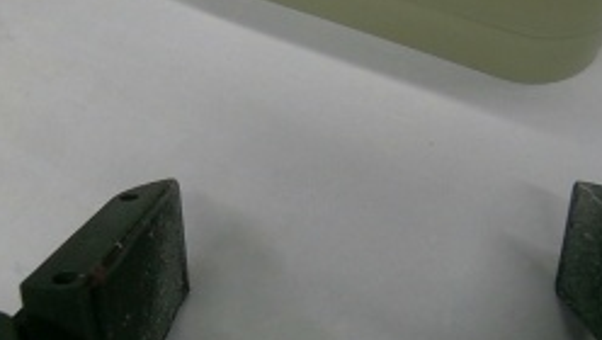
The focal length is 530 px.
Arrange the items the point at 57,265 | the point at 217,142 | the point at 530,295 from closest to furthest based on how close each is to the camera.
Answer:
1. the point at 57,265
2. the point at 530,295
3. the point at 217,142

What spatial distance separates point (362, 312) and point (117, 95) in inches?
3.01

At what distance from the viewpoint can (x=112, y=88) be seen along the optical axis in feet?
0.425

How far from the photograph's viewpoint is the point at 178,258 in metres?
0.094

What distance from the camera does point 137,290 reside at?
0.239ft

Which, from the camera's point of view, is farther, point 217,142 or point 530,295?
point 217,142

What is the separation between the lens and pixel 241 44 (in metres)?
0.135

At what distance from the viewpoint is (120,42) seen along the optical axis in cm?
13.7

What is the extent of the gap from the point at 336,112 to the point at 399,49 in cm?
2.5

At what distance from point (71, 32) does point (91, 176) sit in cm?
4.4

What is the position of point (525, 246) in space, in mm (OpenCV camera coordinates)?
(46, 16, 104)

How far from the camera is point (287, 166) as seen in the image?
0.382ft

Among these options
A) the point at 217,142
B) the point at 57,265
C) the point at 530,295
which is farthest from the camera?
the point at 217,142

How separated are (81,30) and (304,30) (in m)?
0.057

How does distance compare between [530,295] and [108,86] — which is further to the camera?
[108,86]

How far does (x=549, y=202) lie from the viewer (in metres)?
0.109

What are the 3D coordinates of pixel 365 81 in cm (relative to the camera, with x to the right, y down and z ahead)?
(1.6, -2.1, 12.8)

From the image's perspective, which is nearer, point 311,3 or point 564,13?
point 564,13

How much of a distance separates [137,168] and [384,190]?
5.4 centimetres

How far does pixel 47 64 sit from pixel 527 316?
12.4 cm

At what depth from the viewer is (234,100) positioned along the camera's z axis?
0.126 metres

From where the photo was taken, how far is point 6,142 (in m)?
0.123

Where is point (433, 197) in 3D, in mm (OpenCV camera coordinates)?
(28, 6, 111)
